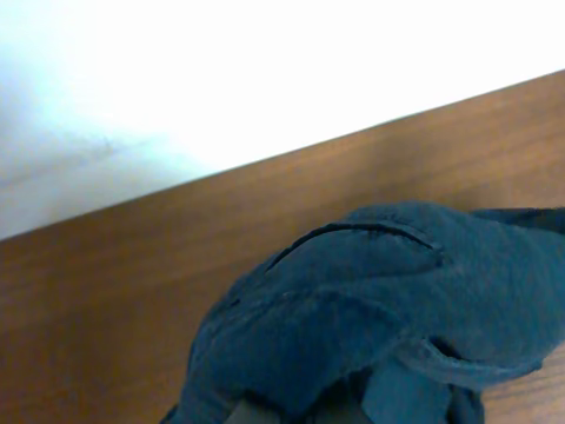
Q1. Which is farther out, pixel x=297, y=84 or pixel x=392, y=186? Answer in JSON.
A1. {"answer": "pixel x=392, y=186"}

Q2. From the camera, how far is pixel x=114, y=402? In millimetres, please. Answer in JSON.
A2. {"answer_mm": 504}

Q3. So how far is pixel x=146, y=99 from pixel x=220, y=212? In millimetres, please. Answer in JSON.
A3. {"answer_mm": 203}

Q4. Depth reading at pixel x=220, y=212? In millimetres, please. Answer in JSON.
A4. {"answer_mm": 592}

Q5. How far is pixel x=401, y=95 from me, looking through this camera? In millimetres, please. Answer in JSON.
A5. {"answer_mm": 563}

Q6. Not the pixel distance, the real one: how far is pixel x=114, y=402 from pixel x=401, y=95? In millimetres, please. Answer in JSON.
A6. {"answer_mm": 581}

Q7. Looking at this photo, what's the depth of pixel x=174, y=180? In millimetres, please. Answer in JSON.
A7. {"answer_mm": 611}

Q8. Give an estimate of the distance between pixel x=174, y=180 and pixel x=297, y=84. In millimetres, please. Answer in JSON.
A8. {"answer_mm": 252}

